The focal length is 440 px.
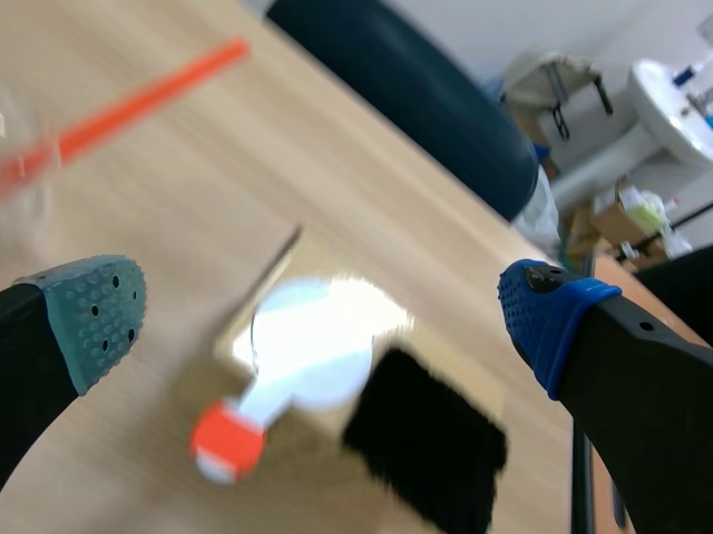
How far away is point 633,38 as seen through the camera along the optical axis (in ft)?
6.870

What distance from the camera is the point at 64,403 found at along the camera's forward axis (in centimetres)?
9.0

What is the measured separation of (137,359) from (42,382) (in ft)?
0.718

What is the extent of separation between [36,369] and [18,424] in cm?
1.0

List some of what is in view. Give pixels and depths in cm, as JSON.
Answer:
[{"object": "paddle", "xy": [316, 357], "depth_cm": 22.9}]

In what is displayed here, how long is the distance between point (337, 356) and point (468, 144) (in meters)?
0.445

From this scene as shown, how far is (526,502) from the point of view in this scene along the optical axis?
38.1 cm

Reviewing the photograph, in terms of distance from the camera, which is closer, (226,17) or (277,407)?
(277,407)

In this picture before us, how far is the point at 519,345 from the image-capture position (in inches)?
4.12

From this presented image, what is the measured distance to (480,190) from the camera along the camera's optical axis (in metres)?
0.600

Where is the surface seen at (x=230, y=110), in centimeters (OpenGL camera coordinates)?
(-13.3, 15.4, -43.4)

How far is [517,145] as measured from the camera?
1.959 feet

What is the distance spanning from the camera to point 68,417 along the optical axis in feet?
0.814

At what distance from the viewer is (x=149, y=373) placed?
28.1 cm

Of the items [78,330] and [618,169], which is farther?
[618,169]

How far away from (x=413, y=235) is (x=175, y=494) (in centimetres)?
32.9

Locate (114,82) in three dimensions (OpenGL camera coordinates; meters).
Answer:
(-0.219, 0.160, -0.379)

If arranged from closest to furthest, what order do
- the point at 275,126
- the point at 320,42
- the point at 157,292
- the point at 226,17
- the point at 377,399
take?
1. the point at 377,399
2. the point at 157,292
3. the point at 275,126
4. the point at 226,17
5. the point at 320,42
